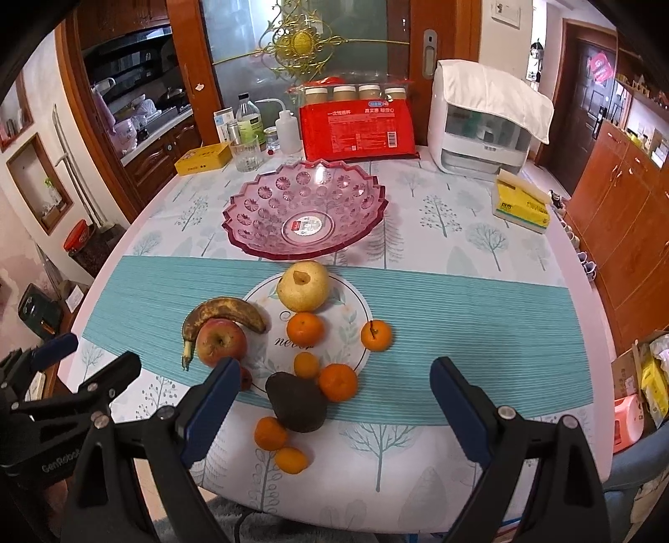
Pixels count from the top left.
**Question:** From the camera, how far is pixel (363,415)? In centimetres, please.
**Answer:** 27.3 cm.

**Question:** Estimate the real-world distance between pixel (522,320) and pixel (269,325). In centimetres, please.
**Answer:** 38.9 cm.

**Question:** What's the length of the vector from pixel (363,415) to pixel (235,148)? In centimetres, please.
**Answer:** 65.1 cm.

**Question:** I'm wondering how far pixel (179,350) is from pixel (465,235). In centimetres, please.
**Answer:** 53.0 cm.

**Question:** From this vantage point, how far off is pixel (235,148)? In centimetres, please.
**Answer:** 55.4 cm.

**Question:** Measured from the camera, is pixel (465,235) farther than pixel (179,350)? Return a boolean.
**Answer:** True

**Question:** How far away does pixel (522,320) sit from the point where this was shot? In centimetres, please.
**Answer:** 32.2 cm.

